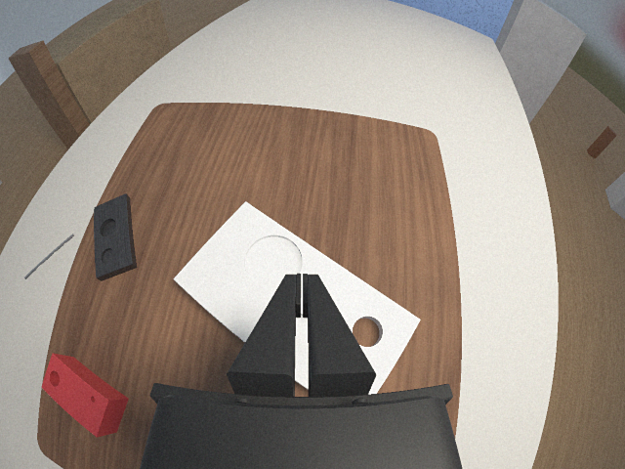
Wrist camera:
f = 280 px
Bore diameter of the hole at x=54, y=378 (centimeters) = 1.2
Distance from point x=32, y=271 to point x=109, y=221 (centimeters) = 11.6
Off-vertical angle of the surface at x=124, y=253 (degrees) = 90
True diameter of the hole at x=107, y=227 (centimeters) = 1.9
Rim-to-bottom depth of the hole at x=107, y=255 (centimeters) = 0.3
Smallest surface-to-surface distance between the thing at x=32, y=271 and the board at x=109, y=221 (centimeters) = 3.3
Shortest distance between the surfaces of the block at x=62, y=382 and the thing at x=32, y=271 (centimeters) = 11.1
